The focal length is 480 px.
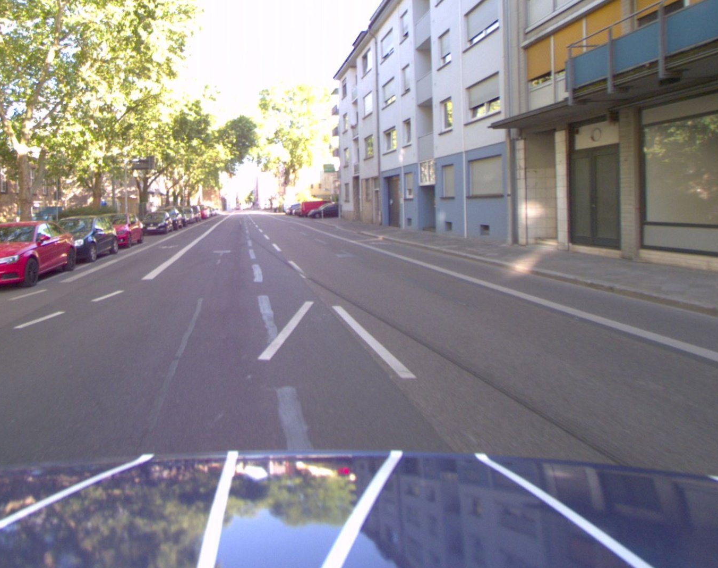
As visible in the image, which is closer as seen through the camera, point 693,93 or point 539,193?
point 693,93

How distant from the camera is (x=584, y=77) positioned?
1116cm

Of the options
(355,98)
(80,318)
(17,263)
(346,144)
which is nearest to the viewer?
(80,318)

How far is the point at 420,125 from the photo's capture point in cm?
2449

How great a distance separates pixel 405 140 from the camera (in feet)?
86.5

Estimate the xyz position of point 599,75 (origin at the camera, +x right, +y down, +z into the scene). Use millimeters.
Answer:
(4638, -4246, 10764)

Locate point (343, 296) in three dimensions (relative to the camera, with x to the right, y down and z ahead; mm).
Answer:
(-376, 206, 9242)

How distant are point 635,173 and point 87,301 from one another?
12.0m

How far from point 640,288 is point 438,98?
13967mm

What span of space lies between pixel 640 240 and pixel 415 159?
1391 centimetres

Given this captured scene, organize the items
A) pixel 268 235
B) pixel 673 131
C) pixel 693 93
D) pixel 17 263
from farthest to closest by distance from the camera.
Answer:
pixel 268 235, pixel 673 131, pixel 693 93, pixel 17 263

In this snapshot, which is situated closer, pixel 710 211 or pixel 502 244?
pixel 710 211

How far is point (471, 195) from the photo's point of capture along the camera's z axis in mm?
19831

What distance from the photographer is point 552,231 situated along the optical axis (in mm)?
16558

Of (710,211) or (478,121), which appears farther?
(478,121)

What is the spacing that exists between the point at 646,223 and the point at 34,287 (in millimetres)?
13301

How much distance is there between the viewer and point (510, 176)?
16383 mm

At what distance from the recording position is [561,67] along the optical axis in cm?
1428

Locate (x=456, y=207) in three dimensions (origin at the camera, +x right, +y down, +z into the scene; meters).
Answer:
(3.64, -3.17, 20.96)

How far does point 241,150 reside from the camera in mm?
46525

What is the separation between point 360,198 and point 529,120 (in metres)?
25.0

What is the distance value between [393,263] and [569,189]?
4.87m

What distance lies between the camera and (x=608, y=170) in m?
13.1
